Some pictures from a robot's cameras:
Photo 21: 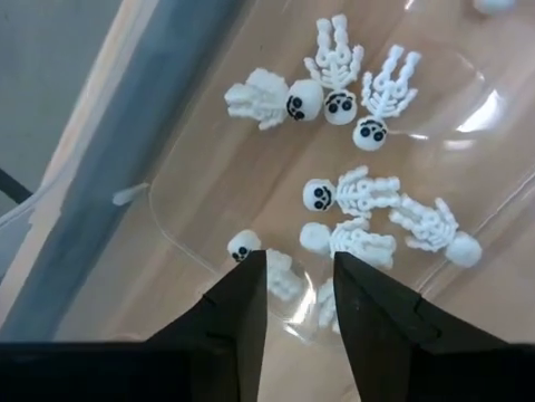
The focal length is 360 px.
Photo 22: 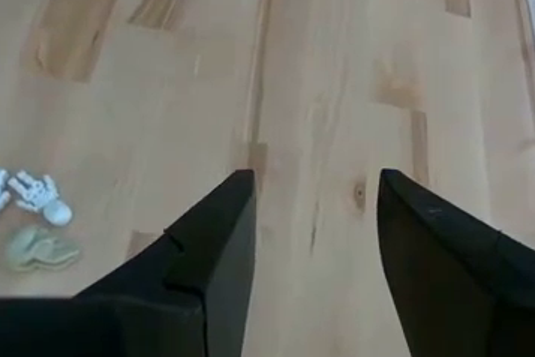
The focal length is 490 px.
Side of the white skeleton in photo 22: left.
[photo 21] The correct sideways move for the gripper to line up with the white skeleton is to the right.
